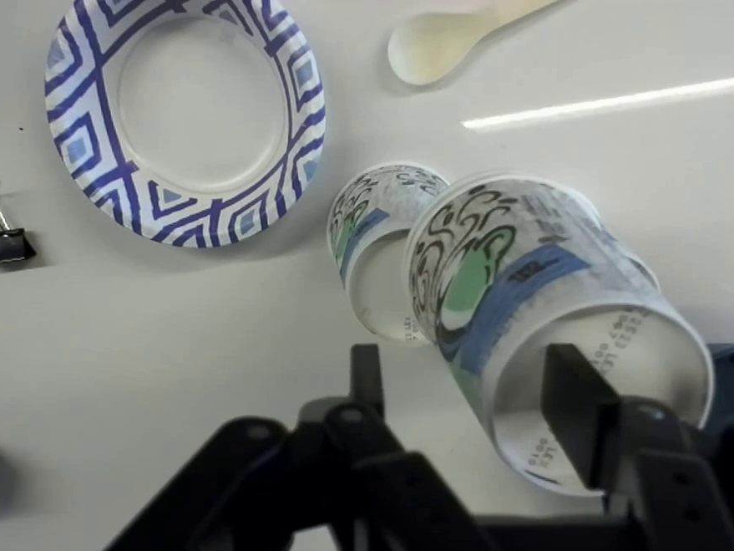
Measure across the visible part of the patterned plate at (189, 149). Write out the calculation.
Real span ≈ 14.9 cm
Edge pixels: (50, 123), (325, 123)
Apparent span = 325 − 50 = 275 px
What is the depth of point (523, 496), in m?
0.466
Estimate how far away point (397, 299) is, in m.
0.294
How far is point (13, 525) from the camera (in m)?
0.474
